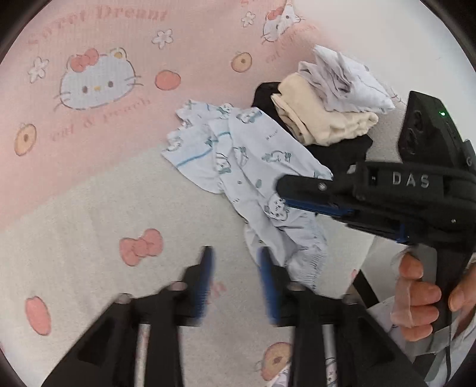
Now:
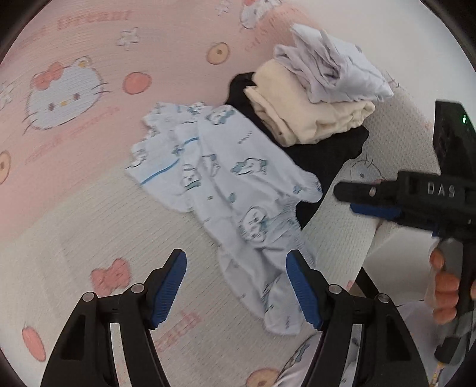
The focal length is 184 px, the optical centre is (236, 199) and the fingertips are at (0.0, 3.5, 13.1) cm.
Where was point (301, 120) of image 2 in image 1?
[318, 124]
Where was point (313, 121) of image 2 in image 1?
[327, 125]
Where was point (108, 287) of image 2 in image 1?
[137, 256]
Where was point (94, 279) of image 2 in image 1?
[122, 248]
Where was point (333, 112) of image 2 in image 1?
[343, 119]
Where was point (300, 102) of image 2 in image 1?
[318, 109]
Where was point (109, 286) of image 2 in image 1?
[138, 255]
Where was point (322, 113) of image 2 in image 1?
[334, 119]
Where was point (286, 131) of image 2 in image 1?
[305, 132]
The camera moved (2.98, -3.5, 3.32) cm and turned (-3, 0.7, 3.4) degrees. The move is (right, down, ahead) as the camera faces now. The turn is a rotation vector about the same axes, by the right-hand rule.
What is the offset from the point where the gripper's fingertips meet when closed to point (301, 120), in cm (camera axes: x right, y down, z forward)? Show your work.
Same point in image 1: (318, 124)
Lens distortion: too large to triangulate
Estimated depth ≈ 20.2 cm
Right of the camera ≈ 8.0 cm
Down from the camera ≈ -9.7 cm
Offset = (right, down, depth) - fingertips = (8.0, -9.7, 20.2) - (0.0, 3.5, 13.1) = (8.0, -13.2, 7.1) cm
Between the fingers? no
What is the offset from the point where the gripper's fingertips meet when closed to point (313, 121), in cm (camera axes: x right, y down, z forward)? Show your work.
Same point in image 1: (327, 125)
Lens distortion: too large to triangulate
Estimated depth ≈ 19.8 cm
Right of the camera ≈ 9.4 cm
Down from the camera ≈ -9.6 cm
Offset = (right, down, depth) - fingertips = (9.4, -9.6, 19.8) - (0.0, 3.5, 13.1) = (9.4, -13.1, 6.7) cm
Between the fingers? no
